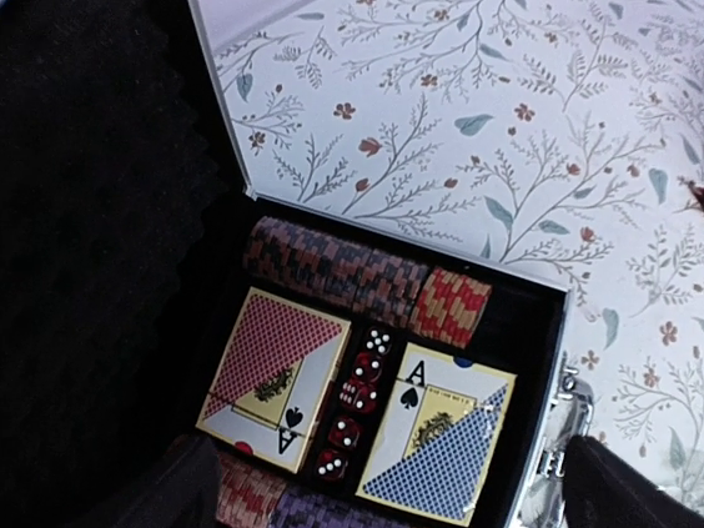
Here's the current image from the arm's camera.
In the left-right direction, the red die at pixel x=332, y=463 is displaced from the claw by three centimetres left.
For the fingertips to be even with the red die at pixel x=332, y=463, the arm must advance eight centimetres.
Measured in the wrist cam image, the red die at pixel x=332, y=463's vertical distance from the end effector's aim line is eleven centimetres down.
